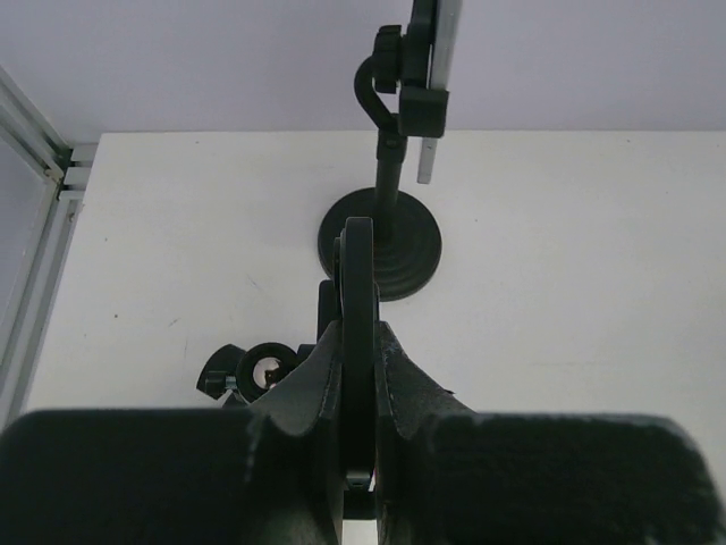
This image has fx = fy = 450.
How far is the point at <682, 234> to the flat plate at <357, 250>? 43.9 cm
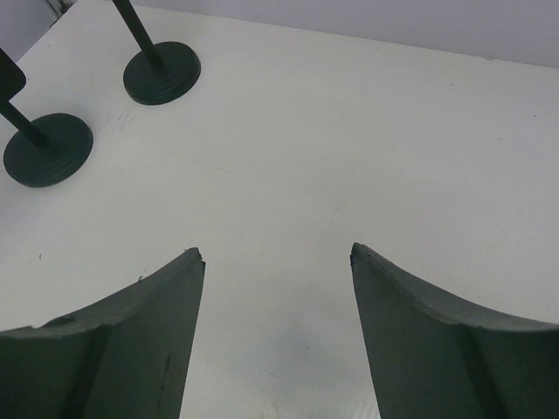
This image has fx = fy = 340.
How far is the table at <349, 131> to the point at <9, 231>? 42.5 cm
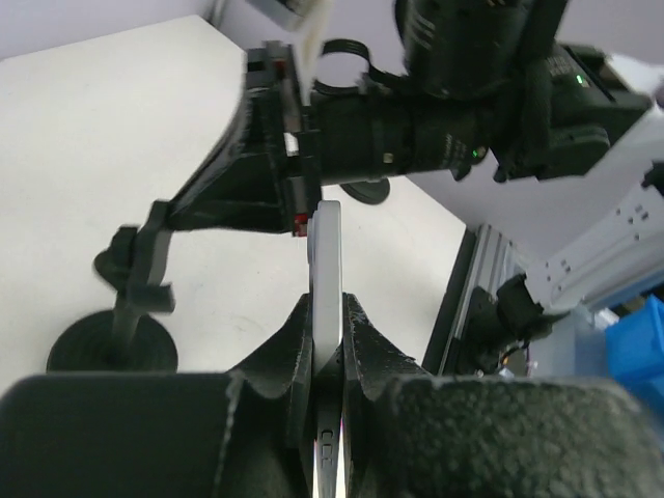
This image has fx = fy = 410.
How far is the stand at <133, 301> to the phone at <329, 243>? 17.2 cm
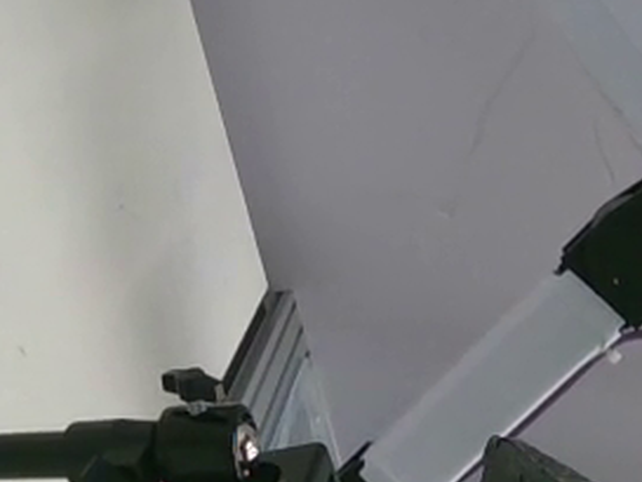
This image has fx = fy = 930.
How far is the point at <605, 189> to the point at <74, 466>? 64.4 cm
